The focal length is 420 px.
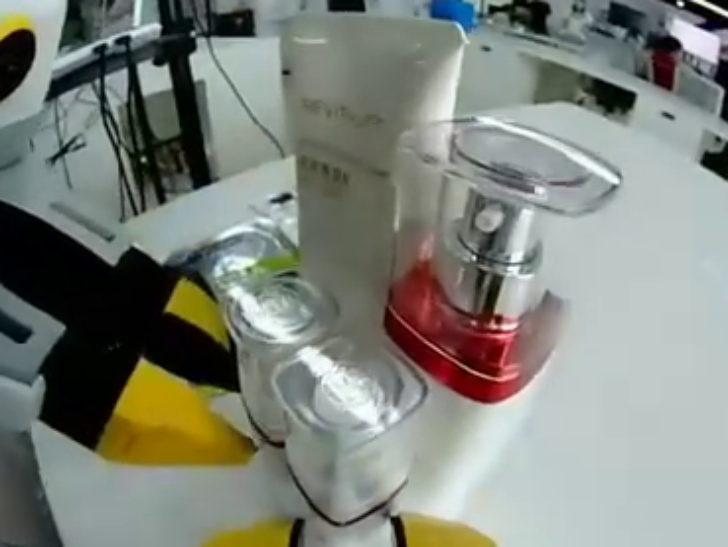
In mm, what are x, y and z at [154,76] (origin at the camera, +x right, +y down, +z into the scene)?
(-884, -898, 1512)

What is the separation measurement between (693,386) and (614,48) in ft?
13.65

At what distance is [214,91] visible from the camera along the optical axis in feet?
5.70

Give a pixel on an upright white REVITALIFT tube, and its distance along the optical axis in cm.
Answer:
[365, 129], 9.8 cm

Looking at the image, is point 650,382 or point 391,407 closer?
point 391,407

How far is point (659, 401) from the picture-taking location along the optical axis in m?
0.22

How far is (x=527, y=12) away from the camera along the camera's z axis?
4105mm

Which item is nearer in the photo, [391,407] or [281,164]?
[391,407]

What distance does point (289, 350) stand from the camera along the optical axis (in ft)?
0.30

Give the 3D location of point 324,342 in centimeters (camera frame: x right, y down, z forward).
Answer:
(-0.9, 1.6, 9.5)

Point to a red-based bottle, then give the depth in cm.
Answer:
(486, 285), 8.0 cm

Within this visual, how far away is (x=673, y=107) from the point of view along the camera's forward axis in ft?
5.28

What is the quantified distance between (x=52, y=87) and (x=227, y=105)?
164.7cm

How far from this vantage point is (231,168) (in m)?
2.01

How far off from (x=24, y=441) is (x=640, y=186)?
74.8 cm

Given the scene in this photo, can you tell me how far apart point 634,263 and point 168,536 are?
430mm

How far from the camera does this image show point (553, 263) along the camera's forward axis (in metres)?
0.33

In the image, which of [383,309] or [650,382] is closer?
[383,309]

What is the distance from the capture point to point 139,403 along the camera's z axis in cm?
9.2
